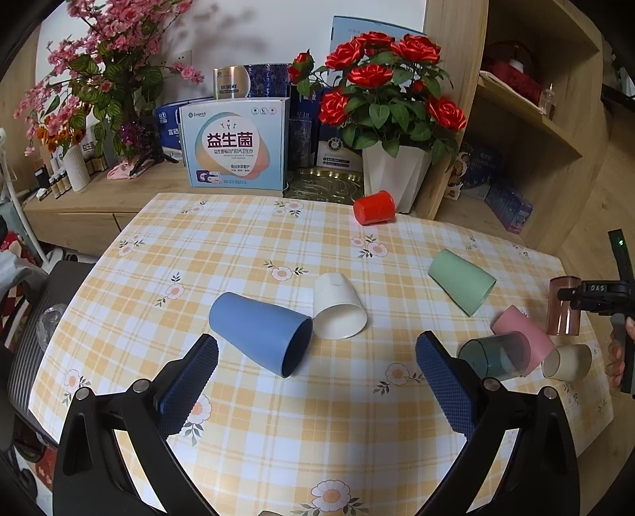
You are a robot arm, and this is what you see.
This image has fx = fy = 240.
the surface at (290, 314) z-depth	0.234 metres.
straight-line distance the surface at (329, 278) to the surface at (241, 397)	0.173 metres.
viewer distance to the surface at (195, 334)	0.272 metres.
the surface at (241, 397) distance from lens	0.226 metres.
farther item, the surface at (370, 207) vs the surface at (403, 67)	The surface at (370, 207).
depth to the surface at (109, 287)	0.297 metres.
